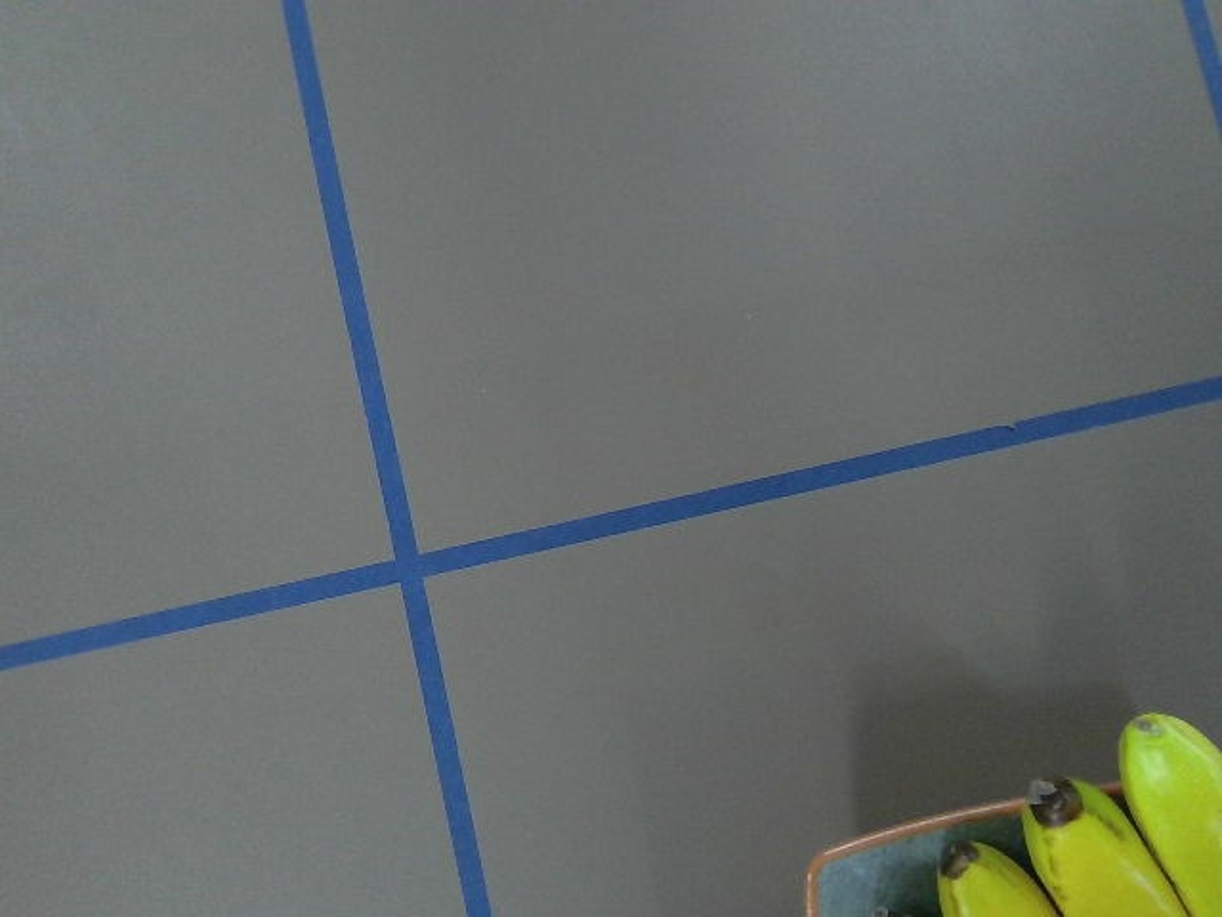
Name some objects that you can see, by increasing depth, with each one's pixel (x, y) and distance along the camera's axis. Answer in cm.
yellow banana: [1083, 849]; 29.2 cm
yellow banana: [1171, 774]; 29.4 cm

